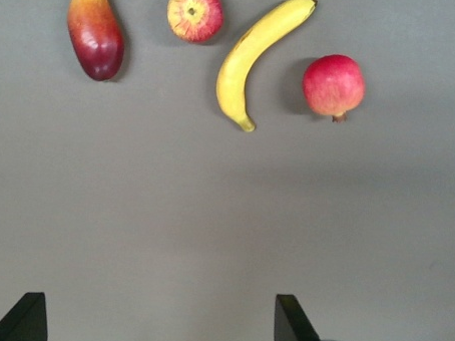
How far does the apple at 195,15 sit to either side of the jaws, in inches?
Right: 0.9 inches
Forward gap along the gripper's axis between gripper tips and the banana at 294,12, in inches?
About 13.8 inches
From the jaws, how far left or right is the banana at 294,12, in inches?
Right: 5.9 inches
